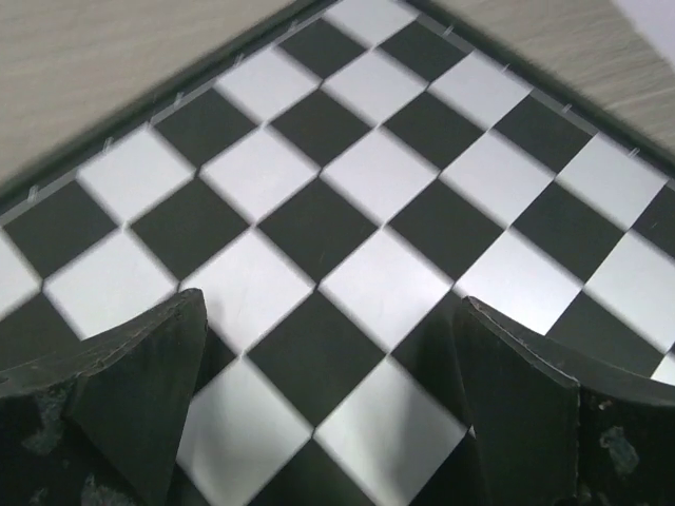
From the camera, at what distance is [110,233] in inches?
6.93

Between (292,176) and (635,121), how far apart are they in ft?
0.613

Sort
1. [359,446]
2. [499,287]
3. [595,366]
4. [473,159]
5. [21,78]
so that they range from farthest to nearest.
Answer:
[21,78] → [473,159] → [499,287] → [359,446] → [595,366]

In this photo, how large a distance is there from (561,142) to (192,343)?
6.98 inches

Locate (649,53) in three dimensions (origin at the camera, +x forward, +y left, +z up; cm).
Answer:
(26.4, -18.2, 11.7)

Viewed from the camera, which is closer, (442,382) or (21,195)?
(442,382)

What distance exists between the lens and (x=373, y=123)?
0.205 meters

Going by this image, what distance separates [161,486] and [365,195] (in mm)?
124

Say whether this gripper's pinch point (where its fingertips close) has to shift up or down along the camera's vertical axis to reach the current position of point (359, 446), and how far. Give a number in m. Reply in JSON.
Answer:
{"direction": "down", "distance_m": 0.045}

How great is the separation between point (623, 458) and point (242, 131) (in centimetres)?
18.0

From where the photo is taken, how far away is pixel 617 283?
0.175m

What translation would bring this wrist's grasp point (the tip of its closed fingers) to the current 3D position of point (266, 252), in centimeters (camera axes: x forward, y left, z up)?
(2.5, 2.4, 1.7)

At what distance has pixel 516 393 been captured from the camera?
0.097m

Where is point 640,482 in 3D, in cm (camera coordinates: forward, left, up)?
(6.1, -4.1, -3.1)

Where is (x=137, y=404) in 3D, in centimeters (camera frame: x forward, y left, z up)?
(9.9, 4.4, -3.3)

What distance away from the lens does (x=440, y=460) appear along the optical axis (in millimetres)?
145

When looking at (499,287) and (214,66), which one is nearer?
(499,287)

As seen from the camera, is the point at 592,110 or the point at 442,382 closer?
the point at 442,382

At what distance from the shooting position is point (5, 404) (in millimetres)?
60

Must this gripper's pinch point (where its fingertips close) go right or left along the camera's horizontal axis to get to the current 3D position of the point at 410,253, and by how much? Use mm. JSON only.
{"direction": "right", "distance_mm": 32}

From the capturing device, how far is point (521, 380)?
0.311 feet

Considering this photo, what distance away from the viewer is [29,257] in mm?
171

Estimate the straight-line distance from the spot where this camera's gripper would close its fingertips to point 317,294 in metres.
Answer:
0.019

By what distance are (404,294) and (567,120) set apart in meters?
0.120

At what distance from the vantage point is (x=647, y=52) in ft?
0.868

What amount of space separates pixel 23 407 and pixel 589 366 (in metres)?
0.097

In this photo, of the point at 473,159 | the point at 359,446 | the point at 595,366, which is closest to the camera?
the point at 595,366
